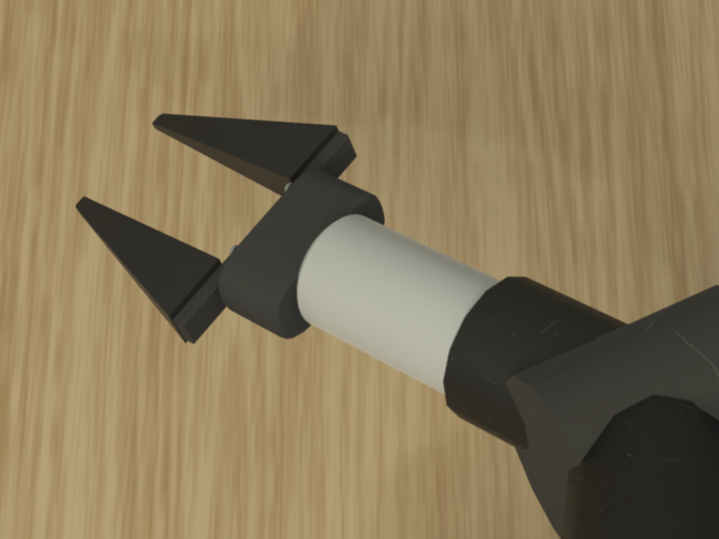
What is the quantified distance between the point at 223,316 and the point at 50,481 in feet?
0.372

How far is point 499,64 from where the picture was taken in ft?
3.013

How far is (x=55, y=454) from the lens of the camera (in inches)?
32.37

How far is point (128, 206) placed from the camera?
88.0 centimetres

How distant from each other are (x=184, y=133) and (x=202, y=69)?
183mm

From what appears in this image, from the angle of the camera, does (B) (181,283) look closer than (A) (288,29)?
Yes

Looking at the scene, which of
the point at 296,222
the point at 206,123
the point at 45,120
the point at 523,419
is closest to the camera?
the point at 523,419

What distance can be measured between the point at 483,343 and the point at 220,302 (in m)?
0.125

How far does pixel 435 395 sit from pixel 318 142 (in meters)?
0.179

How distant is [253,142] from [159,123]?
5.1cm

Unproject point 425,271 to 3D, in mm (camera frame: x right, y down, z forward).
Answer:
(23, 1, 635)

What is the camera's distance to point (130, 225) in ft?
2.340

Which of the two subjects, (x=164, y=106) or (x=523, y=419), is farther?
(x=164, y=106)

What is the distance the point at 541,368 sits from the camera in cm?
58.4

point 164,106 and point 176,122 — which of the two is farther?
point 164,106

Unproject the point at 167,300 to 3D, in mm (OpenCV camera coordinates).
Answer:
(-73, 12, 679)

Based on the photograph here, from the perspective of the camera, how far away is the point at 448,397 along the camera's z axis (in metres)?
0.622

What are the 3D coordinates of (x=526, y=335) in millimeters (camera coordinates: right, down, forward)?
(56, 22, 600)

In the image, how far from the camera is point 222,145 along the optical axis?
0.725 metres

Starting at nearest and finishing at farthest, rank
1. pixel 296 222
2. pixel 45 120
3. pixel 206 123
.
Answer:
pixel 296 222, pixel 206 123, pixel 45 120

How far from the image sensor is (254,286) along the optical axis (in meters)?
0.665

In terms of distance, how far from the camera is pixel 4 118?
2.957ft

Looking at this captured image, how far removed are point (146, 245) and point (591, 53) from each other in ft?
1.041
